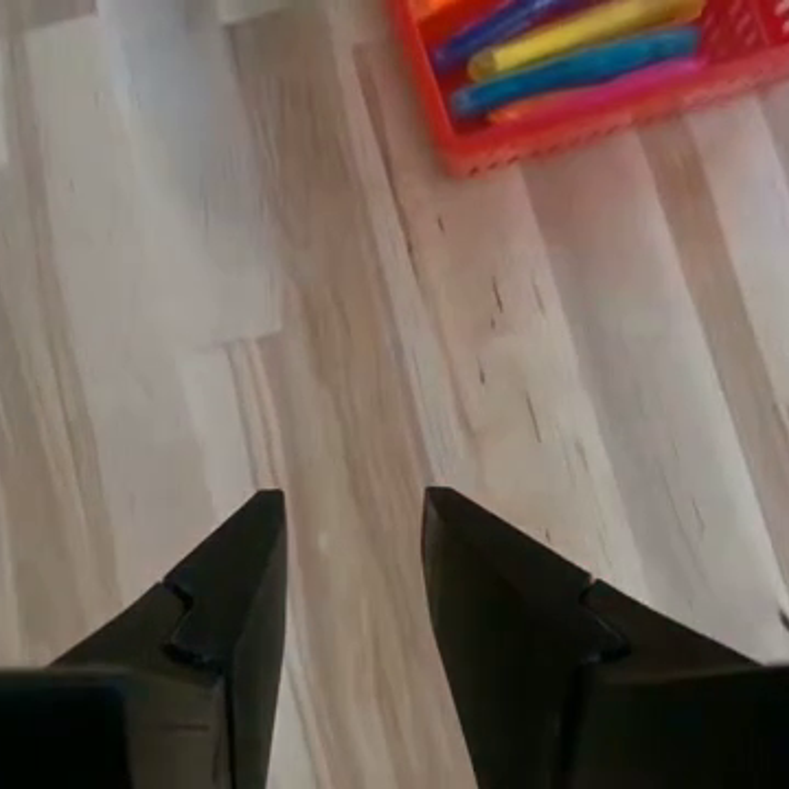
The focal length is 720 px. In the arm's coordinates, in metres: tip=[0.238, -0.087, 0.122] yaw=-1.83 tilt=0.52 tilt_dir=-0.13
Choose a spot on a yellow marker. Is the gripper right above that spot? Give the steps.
Yellow marker: pixel (555, 33)
Where the gripper would land: (357, 516)
Gap right in the picture ≈ 0.070 m
Gap up in the picture ≈ 0.164 m
Picture right, in the arm's axes = (cos(yaw), sin(yaw)) = (cos(-1.83), sin(-1.83)) = (-0.256, -0.967)
Picture up, in the arm's axes = (-sin(yaw), cos(yaw)) = (0.967, -0.256)
Move = gap right × picture right + gap up × picture up = 0.070 × (-0.256, -0.967) + 0.164 × (0.967, -0.256) = (0.141, -0.110) m
Goal = tip + move = (0.238, -0.087) + (0.141, -0.110) = (0.379, -0.197) m
Distance to move = √(0.141² + (-0.110)²) = 0.179 m
Lined up (within 0.02 m)? 0.179 ≥ 0.02, so no
